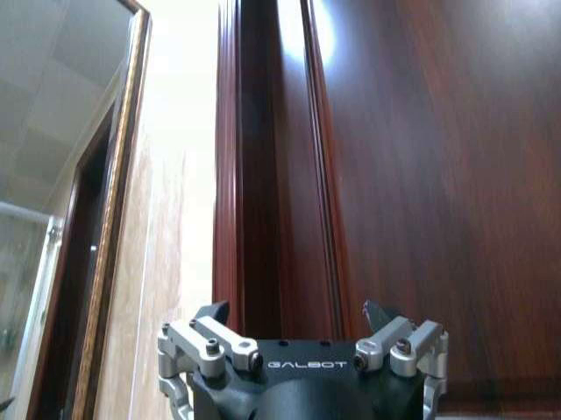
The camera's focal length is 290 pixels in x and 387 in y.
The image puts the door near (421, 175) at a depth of 438 millimeters.
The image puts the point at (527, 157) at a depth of 351 millimeters.
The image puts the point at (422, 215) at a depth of 426 millimeters.
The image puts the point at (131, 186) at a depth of 835 millimeters.
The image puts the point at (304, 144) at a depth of 631 millimeters.
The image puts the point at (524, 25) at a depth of 383 millimeters.
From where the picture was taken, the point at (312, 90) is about 653 millimeters away.
